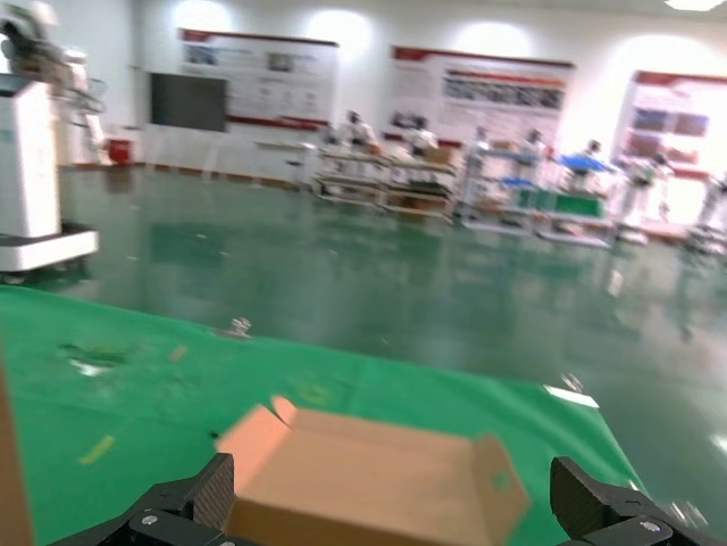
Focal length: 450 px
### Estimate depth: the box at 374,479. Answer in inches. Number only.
19

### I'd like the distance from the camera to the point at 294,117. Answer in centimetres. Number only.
609

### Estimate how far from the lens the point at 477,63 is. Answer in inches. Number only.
223

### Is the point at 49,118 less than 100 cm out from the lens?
no

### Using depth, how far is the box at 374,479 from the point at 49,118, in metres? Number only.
2.80

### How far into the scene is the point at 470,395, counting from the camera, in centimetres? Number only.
69

